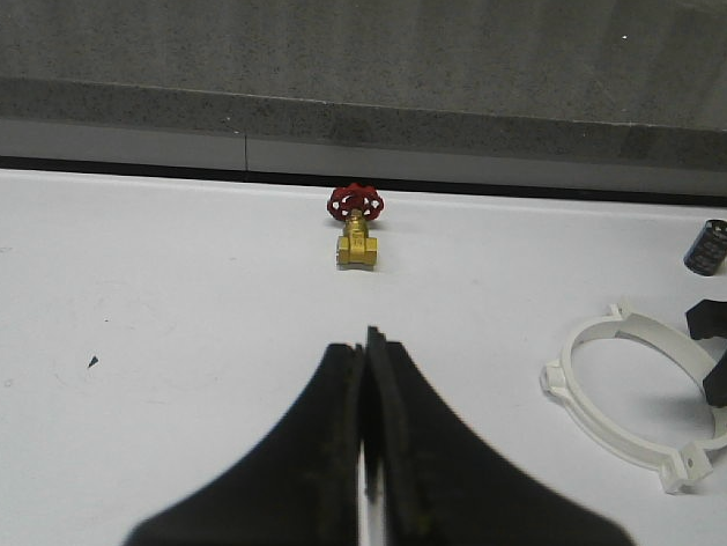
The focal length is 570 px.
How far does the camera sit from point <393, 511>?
Roughly 6.9 centimetres from the viewpoint.

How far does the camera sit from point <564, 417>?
Roughly 40.3 centimetres from the viewpoint.

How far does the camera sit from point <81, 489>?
Roughly 33.3 centimetres from the viewpoint.

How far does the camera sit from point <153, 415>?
Roughly 37.2 centimetres from the viewpoint.

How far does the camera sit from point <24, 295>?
Roughly 43.6 centimetres from the viewpoint.

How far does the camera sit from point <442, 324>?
Roughly 45.6 centimetres from the viewpoint.

